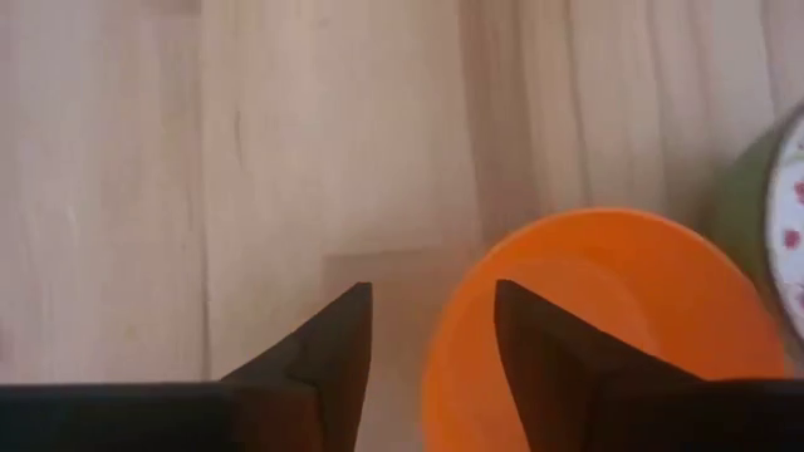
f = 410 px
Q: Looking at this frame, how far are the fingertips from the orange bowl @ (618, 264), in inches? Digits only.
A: 3.6
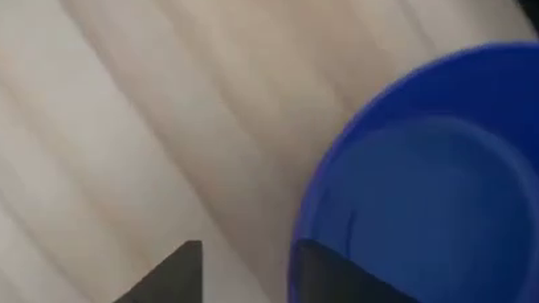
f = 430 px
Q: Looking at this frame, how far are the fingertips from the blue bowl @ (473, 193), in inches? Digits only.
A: 3.5
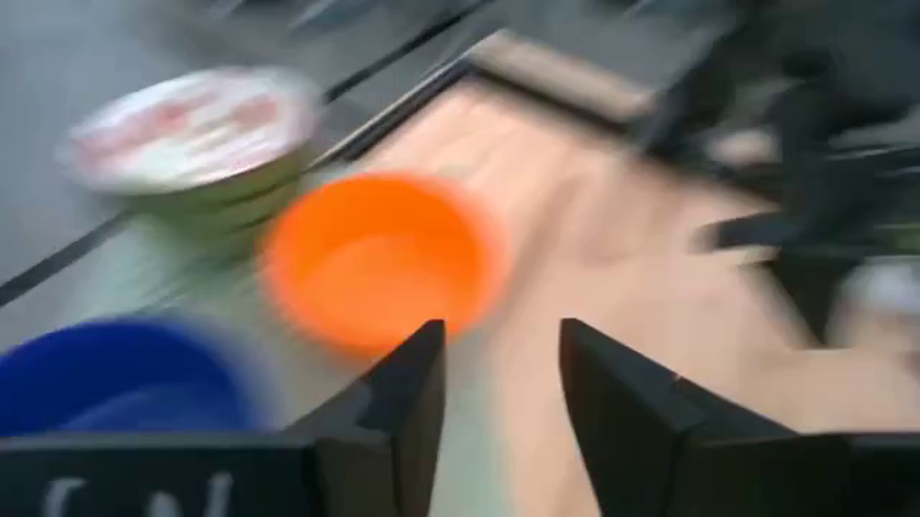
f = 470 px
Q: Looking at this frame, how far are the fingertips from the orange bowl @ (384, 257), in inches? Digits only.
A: 8.1
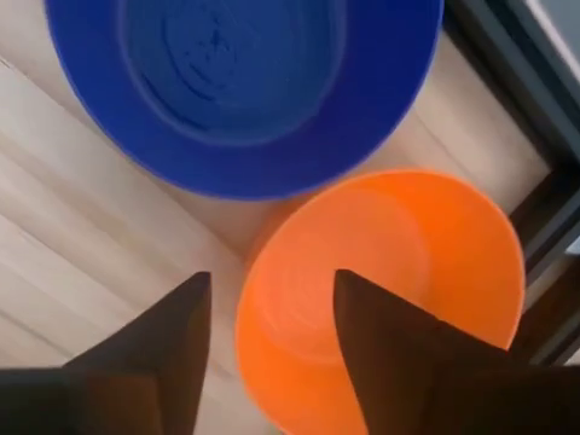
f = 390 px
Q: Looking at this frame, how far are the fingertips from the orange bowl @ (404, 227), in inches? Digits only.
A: 4.5
